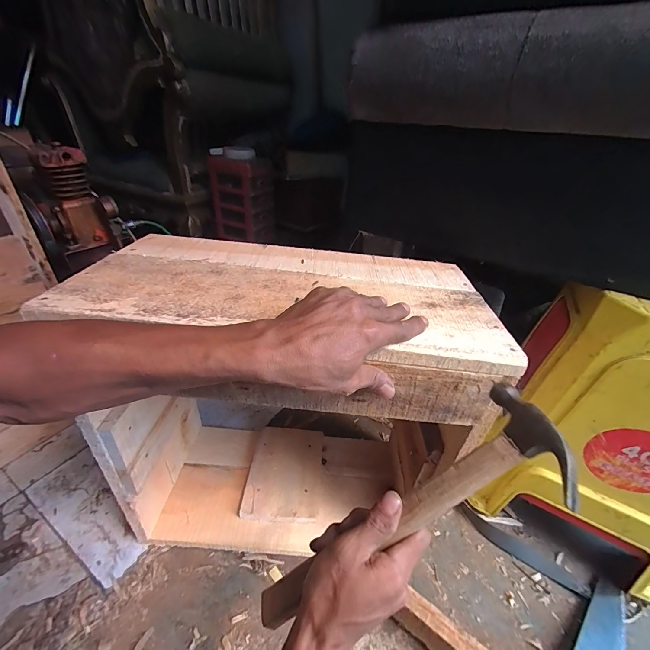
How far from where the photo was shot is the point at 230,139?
1.046 metres

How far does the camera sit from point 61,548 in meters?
0.541

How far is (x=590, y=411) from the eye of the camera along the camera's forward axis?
0.478m

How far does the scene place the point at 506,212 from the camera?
54.5 centimetres

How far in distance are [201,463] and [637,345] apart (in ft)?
2.548

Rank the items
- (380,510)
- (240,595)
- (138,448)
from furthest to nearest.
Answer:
(240,595) → (138,448) → (380,510)

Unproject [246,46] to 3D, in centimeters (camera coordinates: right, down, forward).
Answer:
(-24.3, -85.6, 96.3)

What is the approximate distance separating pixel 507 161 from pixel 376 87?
0.784ft

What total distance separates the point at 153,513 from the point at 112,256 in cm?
44.7

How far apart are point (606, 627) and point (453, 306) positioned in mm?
577

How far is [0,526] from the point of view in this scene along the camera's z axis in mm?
560

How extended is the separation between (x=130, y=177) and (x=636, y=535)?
1.563m

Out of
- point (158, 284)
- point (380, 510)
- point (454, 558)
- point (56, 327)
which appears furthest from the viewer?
point (454, 558)

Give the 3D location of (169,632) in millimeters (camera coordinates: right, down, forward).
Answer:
(-236, 465, 475)

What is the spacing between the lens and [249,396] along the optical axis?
0.341 m

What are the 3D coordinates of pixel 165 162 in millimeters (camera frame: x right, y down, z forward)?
(-528, -540, 1037)

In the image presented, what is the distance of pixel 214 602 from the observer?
506 millimetres

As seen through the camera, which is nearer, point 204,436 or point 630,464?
point 630,464

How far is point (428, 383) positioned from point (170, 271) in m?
0.325

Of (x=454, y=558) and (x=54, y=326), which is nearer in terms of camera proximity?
(x=54, y=326)

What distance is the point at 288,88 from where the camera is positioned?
114.7 centimetres

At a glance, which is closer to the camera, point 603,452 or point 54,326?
point 54,326

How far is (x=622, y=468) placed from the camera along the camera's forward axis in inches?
18.98
